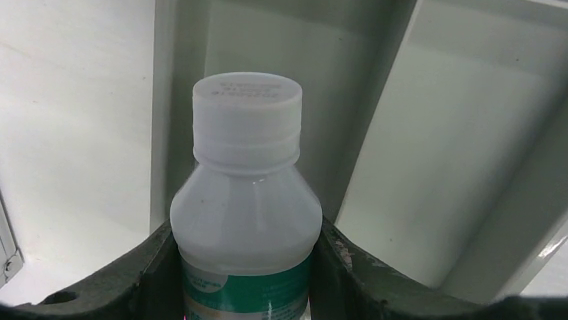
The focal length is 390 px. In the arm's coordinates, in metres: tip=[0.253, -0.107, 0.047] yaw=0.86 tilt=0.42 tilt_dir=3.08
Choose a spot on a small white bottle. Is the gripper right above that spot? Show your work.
Small white bottle: pixel (244, 214)
Spot straight below the gripper: (247, 216)
Gap right in the picture: about 0.009 m
Gap up in the picture: about 0.032 m
Picture right, in the arm's axes = (cos(yaw), sin(yaw)) = (cos(0.86), sin(0.86)) = (0.652, 0.758)
Picture up, in the arm's axes = (-sin(yaw), cos(yaw)) = (-0.758, 0.652)
Move = gap right * picture right + gap up * picture up = 0.009 * (0.652, 0.758) + 0.032 * (-0.758, 0.652) = (-0.018, 0.028) m
New position = tip + move = (0.253, -0.107) + (-0.018, 0.028) = (0.235, -0.079) m
Distance to move = sqrt((-0.018)^2 + 0.028^2) = 0.033 m
Lined up (within 0.02 m)? 0.033 >= 0.02, so no
